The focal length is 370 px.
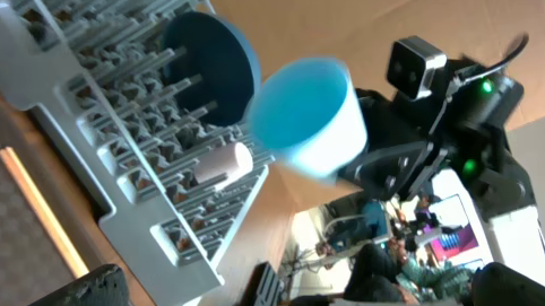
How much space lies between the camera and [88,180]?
450mm

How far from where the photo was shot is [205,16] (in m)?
0.580

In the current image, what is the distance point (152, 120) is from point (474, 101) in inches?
18.71

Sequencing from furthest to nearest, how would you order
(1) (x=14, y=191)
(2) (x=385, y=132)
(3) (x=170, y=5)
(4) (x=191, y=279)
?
(3) (x=170, y=5) > (4) (x=191, y=279) > (1) (x=14, y=191) > (2) (x=385, y=132)

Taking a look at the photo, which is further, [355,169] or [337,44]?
[337,44]

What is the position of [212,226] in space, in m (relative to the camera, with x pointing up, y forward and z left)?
(-0.113, 0.576, 0.092)

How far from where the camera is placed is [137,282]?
0.479m

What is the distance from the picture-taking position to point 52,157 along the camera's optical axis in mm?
444

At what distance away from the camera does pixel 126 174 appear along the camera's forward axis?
0.445 metres

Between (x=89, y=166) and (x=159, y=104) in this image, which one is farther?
(x=159, y=104)

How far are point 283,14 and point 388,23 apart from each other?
26.5 centimetres

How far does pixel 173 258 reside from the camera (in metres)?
0.471

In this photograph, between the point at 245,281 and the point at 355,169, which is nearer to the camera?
the point at 355,169

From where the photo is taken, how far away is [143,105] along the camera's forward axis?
561 mm

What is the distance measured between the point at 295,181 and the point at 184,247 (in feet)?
2.118

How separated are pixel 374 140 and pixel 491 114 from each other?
0.129m

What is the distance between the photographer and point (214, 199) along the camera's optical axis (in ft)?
2.233

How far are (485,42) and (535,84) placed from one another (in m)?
0.167

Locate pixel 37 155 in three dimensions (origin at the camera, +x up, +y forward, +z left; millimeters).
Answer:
(-3, 430, 261)

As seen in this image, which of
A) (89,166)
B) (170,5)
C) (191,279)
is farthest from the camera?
(170,5)

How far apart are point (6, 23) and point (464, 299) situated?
0.671 m

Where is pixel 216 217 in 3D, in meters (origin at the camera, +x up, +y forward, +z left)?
(-0.108, 0.625, 0.092)

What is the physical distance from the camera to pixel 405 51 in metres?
0.313
